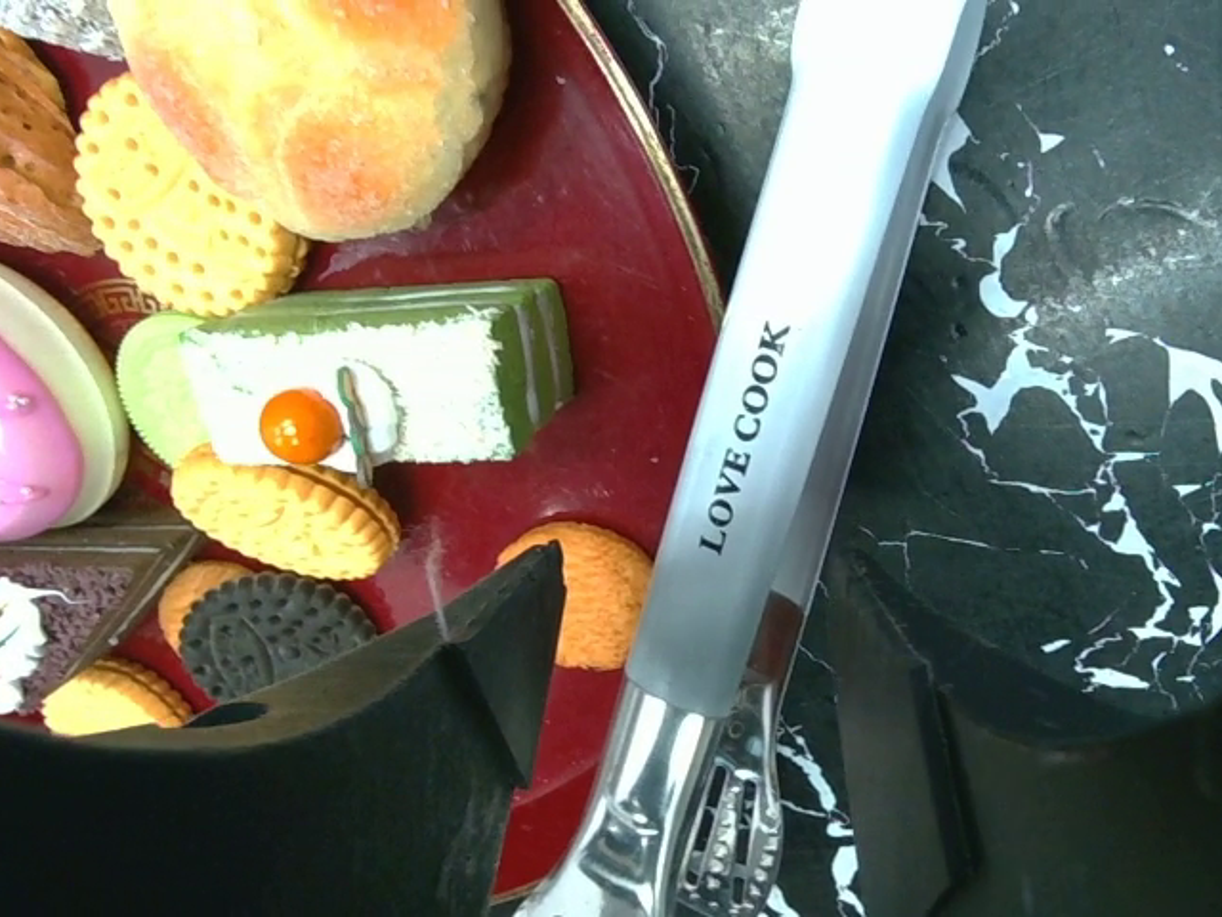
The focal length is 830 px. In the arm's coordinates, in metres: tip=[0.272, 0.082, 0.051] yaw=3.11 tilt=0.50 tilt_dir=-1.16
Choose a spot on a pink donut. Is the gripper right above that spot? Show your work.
Pink donut: at (2, 478)
Going straight down, the gripper lands at: (689, 564)
Error right in the image: about -0.158 m
Error up in the image: about 0.000 m
Image right, in the arm's axes = (cos(yaw), sin(yaw)) = (cos(3.11), sin(3.11)) = (-1.000, 0.032)
Image up, in the arm's axes = (-sin(yaw), cos(yaw)) = (-0.032, -1.000)
Move = error right * image right + error up * image up = -0.158 * (-1.000, 0.032) + 0.000 * (-0.032, -1.000) = (0.158, -0.005) m
New position = tip + move = (0.272, 0.082) + (0.158, -0.005) = (0.430, 0.077) m
Length of the move = sqrt(0.158^2 + (-0.005)^2) = 0.158 m
Lined up (within 0.02 m)? 0.158 >= 0.02, so no
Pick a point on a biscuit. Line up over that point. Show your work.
Biscuit: at (294, 516)
Going straight down, the gripper lands at: (689, 564)
Error right in the image: about -0.090 m
Error up in the image: about -0.006 m, after correcting for the viewing angle (in raw pixels, the point is above the landing spot)
Image right, in the arm's axes = (cos(yaw), sin(yaw)) = (cos(3.11), sin(3.11)) = (-1.000, 0.032)
Image up, in the arm's axes = (-sin(yaw), cos(yaw)) = (-0.032, -1.000)
Move = error right * image right + error up * image up = -0.090 * (-1.000, 0.032) + (-0.006) * (-0.032, -1.000) = (0.090, 0.003) m
New position = tip + move = (0.272, 0.082) + (0.090, 0.003) = (0.362, 0.085) m
Length of the move = sqrt(0.090^2 + 0.003^2) = 0.090 m
Already lined up (within 0.02 m)? 0.090 >= 0.02, so no
